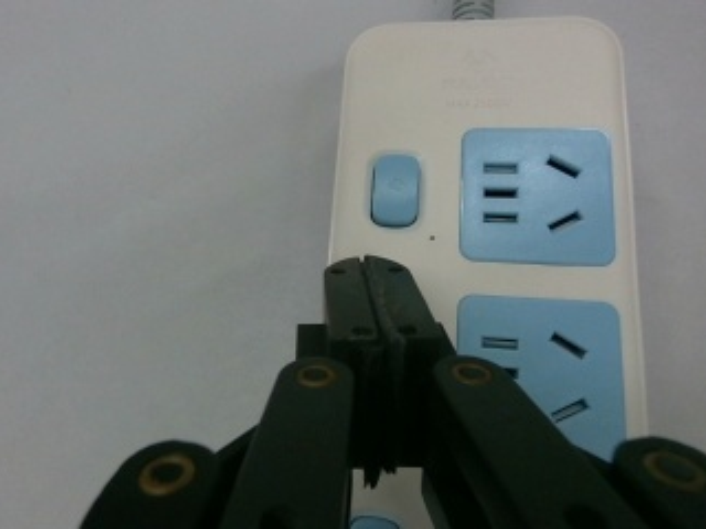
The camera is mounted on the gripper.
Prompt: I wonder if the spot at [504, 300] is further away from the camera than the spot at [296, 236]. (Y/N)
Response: N.

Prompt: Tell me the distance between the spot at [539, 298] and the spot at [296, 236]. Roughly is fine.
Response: 7cm.

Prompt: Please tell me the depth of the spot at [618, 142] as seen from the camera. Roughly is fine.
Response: 12cm.

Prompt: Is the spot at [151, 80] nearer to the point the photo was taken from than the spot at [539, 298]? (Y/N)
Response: N.

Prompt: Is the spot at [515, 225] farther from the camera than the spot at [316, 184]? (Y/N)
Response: N.

